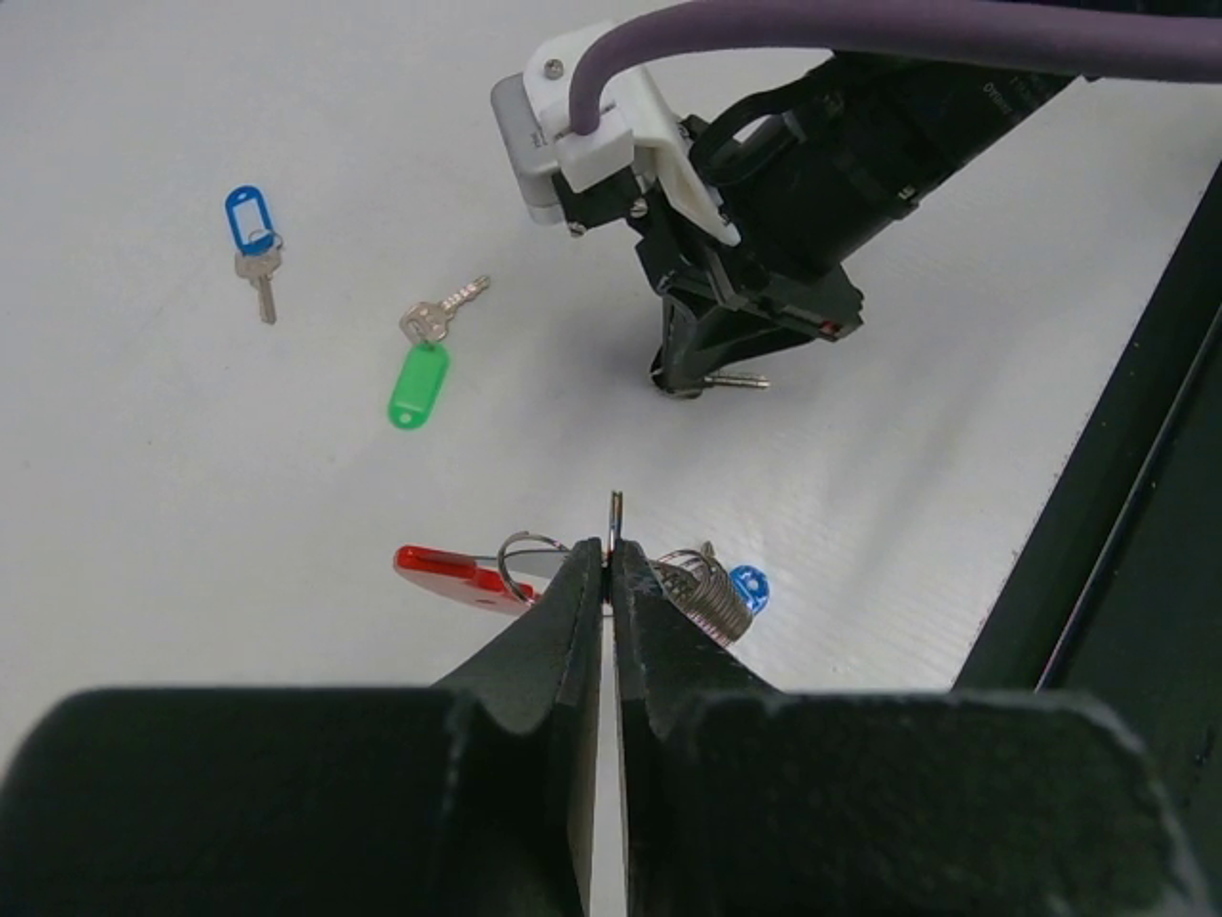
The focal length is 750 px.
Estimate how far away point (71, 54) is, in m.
0.468
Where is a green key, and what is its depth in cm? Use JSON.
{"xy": [426, 363], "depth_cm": 38.4}
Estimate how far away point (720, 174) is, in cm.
24.9
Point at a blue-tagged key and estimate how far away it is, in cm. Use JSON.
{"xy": [249, 214], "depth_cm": 42.1}
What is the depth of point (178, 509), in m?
0.372
